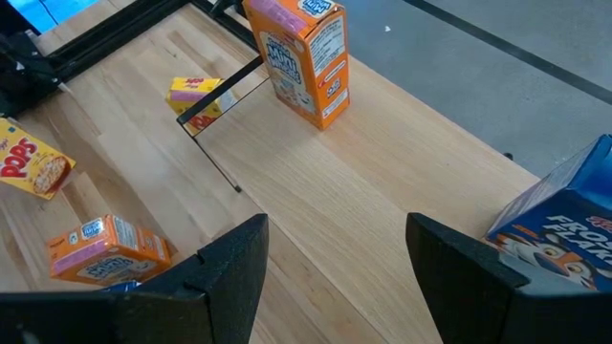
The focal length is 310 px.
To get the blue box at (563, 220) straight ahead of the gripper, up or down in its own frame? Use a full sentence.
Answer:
In the end effector's frame, pointing straight at the blue box at (563, 220) requires the gripper to move down.
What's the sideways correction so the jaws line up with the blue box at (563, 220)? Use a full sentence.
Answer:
The sideways correction needed to align the end effector with the blue box at (563, 220) is 12.6 cm to the right.
